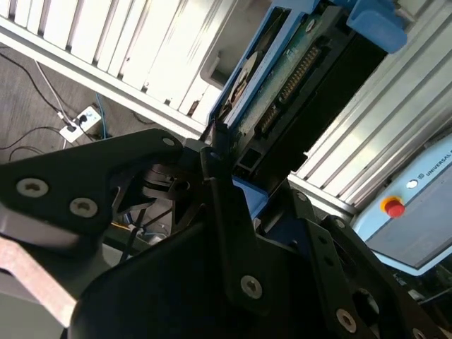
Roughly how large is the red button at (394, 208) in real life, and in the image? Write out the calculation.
Actual size ≈ 3.2 cm
Opposite edges: (388, 202), (401, 215)
Apparent size = √((401 - 388)² + (215 - 202)²) = 18 px
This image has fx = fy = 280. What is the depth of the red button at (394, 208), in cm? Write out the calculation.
Distance = focal length · actual size / apparent size = 280 · 3.2 / 18 = 49.8 cm
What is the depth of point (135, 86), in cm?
43.7
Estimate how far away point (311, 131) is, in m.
0.118
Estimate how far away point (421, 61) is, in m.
0.405
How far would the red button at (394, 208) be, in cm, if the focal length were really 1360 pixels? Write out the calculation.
Distance = focal length · actual size / apparent size = 1360 · 3.2 / 18 = 241.8 cm
